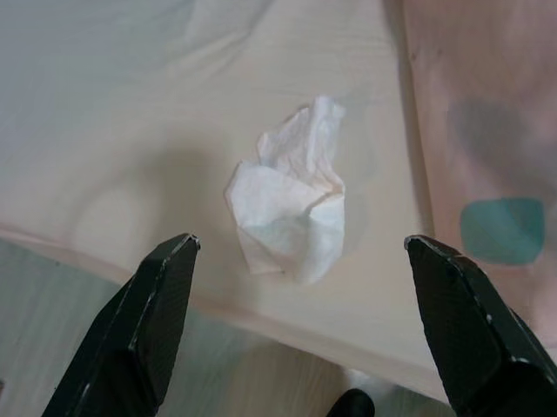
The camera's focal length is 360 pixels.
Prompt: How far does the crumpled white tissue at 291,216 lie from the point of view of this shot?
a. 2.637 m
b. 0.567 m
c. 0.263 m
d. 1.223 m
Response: c. 0.263 m

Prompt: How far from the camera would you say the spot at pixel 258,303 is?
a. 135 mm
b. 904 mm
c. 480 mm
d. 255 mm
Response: d. 255 mm

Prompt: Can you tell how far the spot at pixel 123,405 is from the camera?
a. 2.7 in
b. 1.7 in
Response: a. 2.7 in

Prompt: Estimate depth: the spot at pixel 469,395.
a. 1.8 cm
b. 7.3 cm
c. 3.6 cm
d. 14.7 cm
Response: b. 7.3 cm

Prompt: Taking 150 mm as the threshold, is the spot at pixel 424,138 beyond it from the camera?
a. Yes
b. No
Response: a. Yes

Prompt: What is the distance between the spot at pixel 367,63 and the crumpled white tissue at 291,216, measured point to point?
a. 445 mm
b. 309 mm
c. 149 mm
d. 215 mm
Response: c. 149 mm

